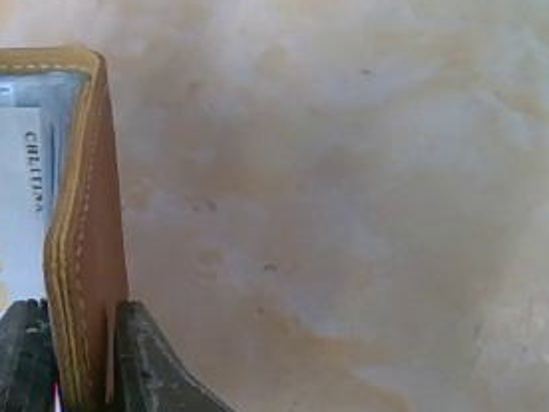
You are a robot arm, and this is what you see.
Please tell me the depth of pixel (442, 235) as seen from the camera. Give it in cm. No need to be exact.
about 20 centimetres
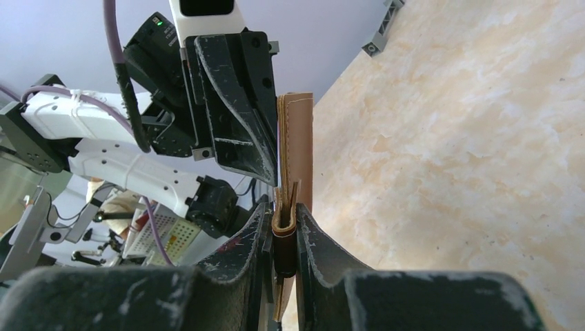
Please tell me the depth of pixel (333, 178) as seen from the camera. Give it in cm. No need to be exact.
about 48 centimetres
